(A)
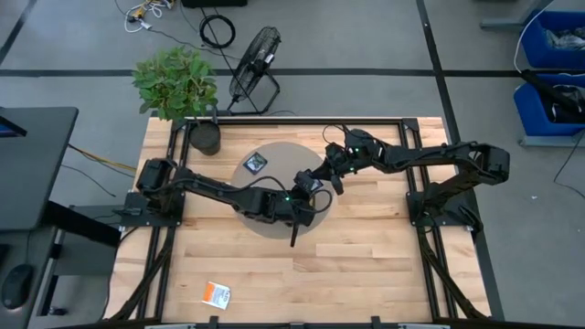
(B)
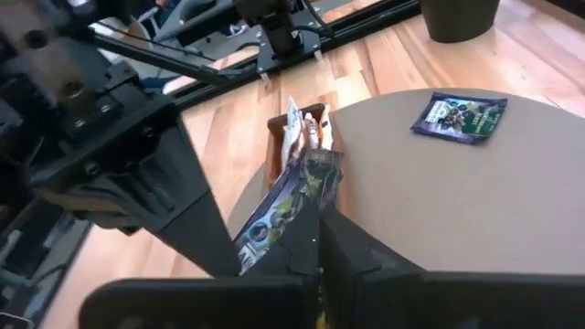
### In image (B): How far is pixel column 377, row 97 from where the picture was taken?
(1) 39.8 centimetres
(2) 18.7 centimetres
(1)

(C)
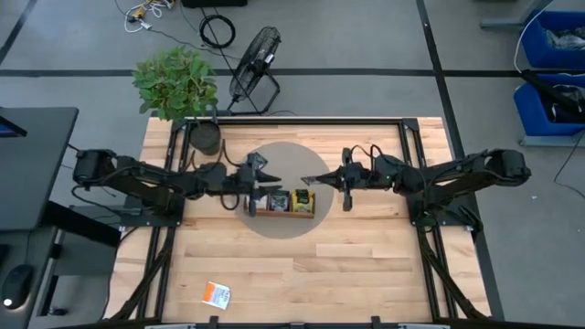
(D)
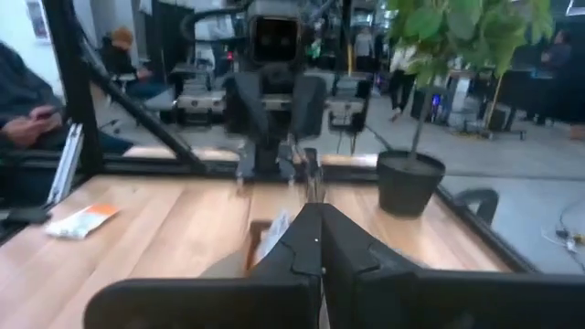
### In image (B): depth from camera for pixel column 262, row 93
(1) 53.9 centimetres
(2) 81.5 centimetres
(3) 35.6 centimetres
(1)

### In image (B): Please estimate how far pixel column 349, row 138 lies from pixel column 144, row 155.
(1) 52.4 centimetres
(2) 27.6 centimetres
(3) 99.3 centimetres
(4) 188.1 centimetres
(2)

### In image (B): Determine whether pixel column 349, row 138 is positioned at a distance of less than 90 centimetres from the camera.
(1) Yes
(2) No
(1)

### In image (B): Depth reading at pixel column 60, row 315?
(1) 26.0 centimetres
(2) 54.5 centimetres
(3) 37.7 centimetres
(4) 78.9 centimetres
(3)

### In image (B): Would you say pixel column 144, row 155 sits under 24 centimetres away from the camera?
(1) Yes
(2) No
(1)

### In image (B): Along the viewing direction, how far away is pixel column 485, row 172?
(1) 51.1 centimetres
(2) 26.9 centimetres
(2)

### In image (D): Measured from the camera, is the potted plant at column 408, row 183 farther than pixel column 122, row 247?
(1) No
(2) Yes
(2)

